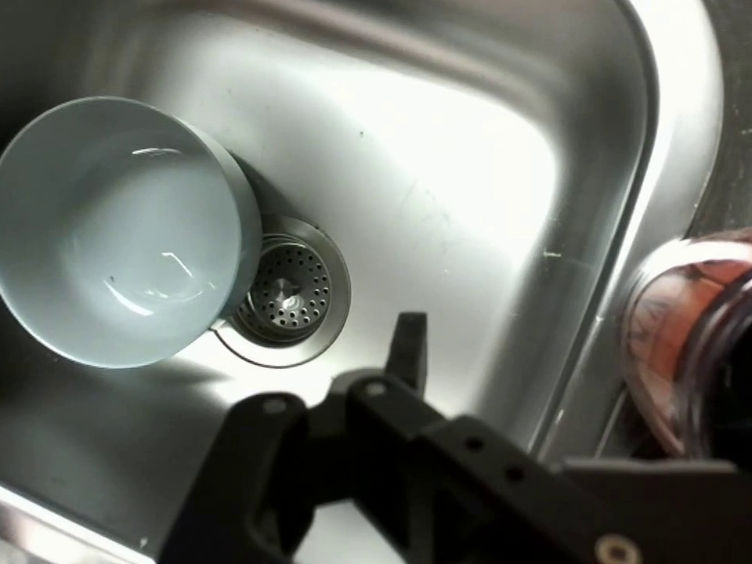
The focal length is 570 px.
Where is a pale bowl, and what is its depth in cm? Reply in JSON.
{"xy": [113, 235], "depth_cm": 44.2}
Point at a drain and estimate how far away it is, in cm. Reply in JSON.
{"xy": [287, 291], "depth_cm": 44.0}
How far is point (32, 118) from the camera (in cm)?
41.6
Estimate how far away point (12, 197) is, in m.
0.392
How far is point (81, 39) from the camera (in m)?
0.423
